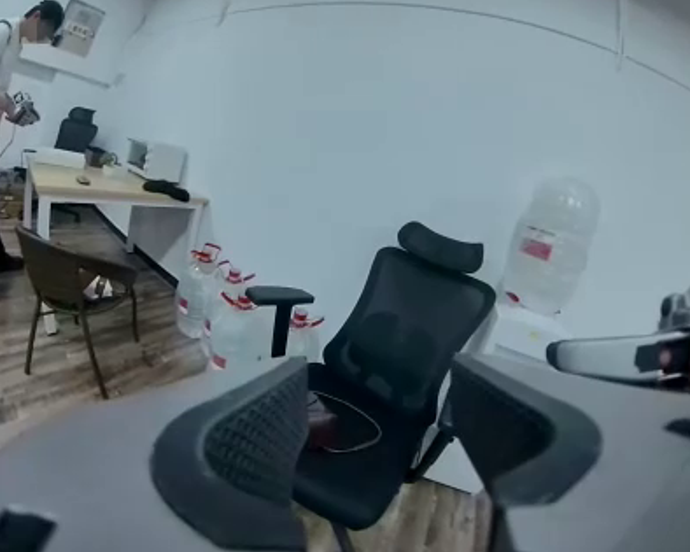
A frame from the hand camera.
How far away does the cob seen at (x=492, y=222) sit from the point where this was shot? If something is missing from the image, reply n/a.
n/a
Quick one: depth of the spot at (x=352, y=384)?
101.9 centimetres from the camera.
The chair seen at (x=408, y=351) — depth? If something is missing from the image, reply n/a.
Depth: 95.5 centimetres.
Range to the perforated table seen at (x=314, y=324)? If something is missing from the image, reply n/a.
n/a
